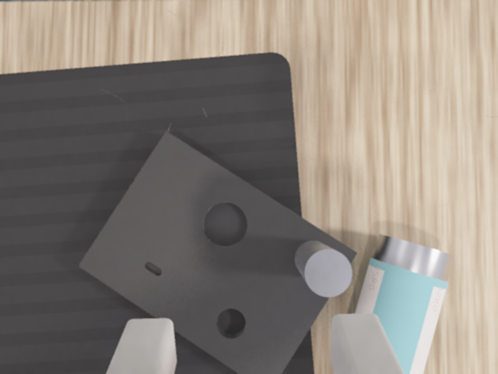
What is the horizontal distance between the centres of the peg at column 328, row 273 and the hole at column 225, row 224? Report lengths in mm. 57 millimeters.
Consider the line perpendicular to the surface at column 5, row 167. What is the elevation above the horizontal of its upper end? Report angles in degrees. 90°.
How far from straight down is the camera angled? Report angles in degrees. 4°.
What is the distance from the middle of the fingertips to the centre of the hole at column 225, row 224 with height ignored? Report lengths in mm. 30 millimeters.
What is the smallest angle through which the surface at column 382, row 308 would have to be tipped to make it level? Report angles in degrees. 39°.
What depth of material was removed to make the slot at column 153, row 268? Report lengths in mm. 4 millimeters.
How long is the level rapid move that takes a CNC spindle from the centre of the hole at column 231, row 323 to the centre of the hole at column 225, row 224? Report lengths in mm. 59 millimeters.
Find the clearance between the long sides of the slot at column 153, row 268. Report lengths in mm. 5 millimeters.
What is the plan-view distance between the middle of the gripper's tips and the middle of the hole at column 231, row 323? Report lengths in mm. 40 millimeters.
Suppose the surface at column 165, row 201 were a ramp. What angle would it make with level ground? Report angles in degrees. 0°.
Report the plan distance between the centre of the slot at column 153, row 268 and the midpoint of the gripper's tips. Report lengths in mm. 63 millimeters.
